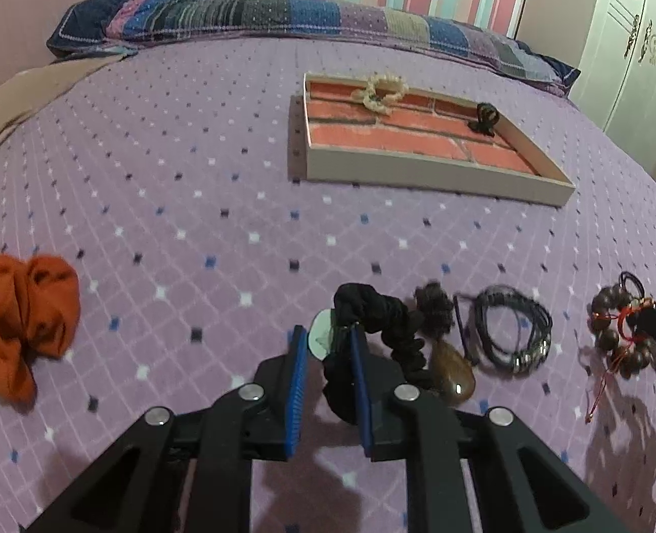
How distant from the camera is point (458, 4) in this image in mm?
1147

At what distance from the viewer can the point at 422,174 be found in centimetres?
27.1

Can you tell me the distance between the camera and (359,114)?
0.384 meters

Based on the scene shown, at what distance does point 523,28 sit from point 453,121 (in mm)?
1659

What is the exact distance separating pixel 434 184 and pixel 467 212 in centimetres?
4.1

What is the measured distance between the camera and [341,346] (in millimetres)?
122

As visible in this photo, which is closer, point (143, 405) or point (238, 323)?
point (143, 405)

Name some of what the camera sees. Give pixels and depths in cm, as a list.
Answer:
- black scrunchie (377, 320): 12.5 cm
- striped pillow (276, 16): 76.0 cm
- brown teardrop pendant (453, 373): 15.3 cm
- cream scrunchie (380, 90): 39.9 cm
- purple bedspread (175, 204): 22.6 cm

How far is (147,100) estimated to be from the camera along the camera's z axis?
0.382m

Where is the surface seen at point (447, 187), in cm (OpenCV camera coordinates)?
(11.8, -7.6, 28.4)

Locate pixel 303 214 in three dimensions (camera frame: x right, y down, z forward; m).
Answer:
(-0.019, -0.040, 0.235)

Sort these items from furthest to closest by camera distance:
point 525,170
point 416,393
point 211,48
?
1. point 211,48
2. point 525,170
3. point 416,393

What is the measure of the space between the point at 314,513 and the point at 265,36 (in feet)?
3.589

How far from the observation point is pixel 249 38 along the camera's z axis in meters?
0.774

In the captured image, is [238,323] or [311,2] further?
[311,2]

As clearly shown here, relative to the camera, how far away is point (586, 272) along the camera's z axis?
0.773 feet

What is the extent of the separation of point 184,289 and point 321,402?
104 mm

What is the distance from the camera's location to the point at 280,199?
24.5 centimetres
